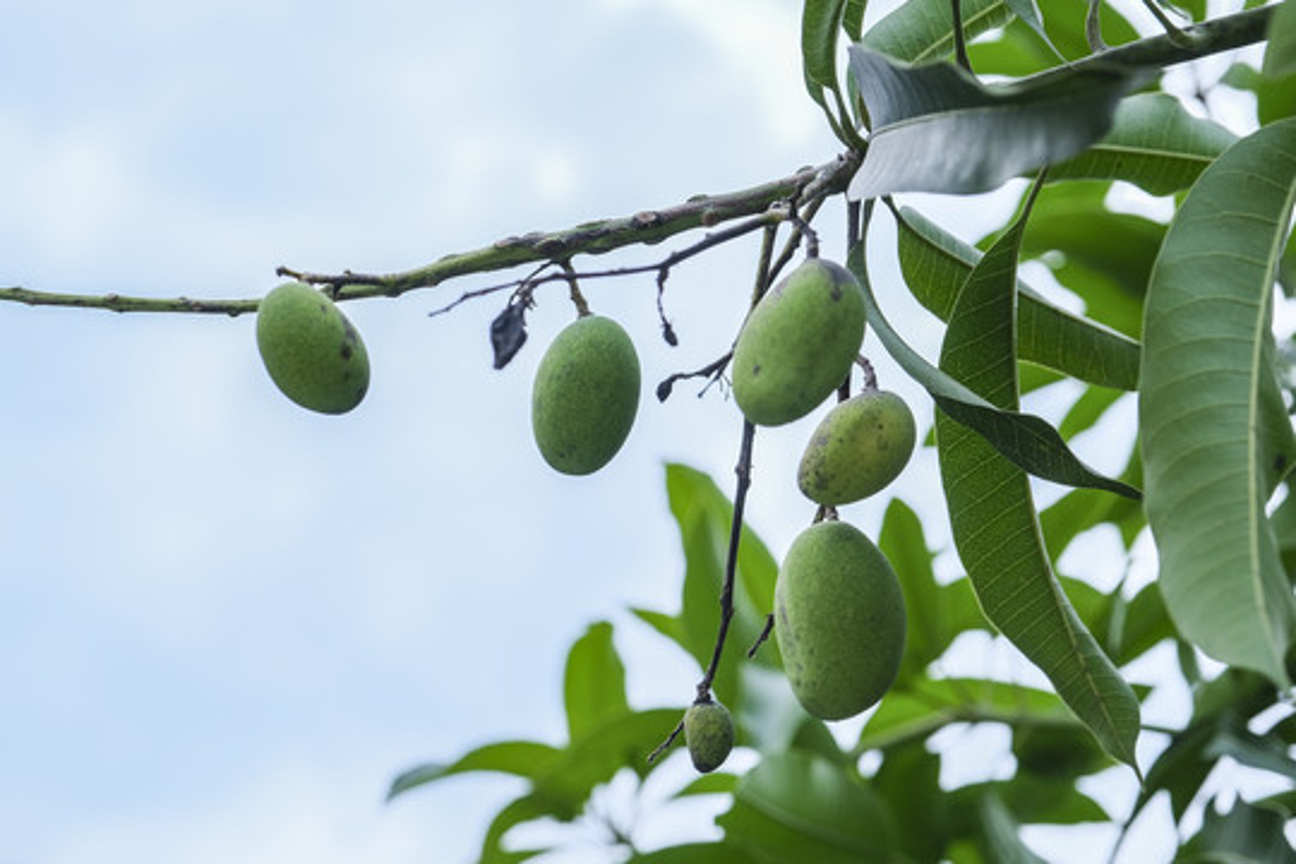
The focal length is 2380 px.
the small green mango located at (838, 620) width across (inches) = 1.8
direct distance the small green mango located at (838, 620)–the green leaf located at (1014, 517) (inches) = 3.9
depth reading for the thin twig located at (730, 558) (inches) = 34.6
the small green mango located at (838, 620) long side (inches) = 2.8
